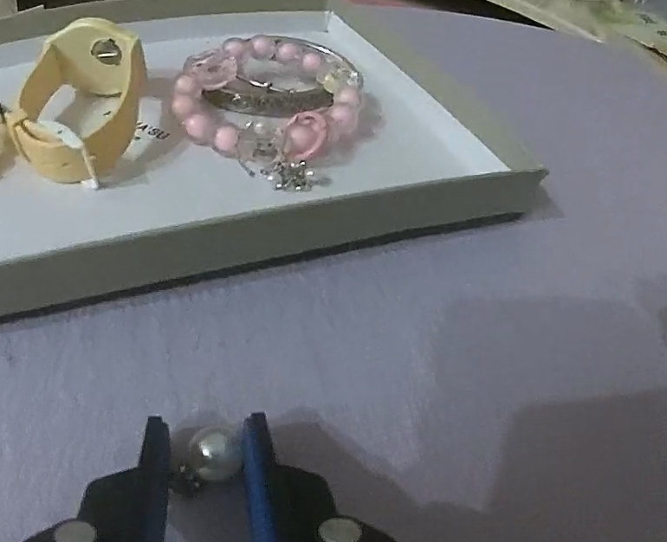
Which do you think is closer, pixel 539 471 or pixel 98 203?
pixel 539 471

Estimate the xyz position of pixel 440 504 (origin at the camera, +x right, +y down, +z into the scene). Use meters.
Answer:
(0.031, 0.060, 0.129)

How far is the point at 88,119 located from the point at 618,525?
0.836 ft

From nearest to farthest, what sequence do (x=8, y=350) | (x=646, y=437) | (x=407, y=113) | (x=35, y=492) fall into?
1. (x=35, y=492)
2. (x=8, y=350)
3. (x=646, y=437)
4. (x=407, y=113)

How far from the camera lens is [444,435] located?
0.143m

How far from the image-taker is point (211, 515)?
0.375 ft

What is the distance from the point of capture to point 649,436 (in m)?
0.159

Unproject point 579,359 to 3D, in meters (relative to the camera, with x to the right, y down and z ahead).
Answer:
(0.089, 0.029, 0.174)

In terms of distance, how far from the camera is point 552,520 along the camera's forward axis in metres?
0.132

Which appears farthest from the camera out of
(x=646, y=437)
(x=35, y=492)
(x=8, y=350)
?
(x=646, y=437)

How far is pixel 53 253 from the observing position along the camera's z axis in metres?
0.123

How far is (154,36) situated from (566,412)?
270 mm

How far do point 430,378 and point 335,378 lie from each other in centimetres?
3.0

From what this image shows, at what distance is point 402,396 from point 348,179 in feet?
0.313

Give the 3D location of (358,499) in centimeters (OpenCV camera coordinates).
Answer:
(0.8, 5.6, 12.5)

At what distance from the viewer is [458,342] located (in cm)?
16.7

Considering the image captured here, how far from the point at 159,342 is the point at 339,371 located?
2.03 inches

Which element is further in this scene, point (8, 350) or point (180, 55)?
point (180, 55)

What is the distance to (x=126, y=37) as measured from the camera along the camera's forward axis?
195mm

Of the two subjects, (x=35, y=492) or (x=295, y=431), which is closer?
(x=35, y=492)

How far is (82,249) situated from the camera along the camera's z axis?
4.98 inches

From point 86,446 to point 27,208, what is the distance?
96mm

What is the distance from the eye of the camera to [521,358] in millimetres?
169
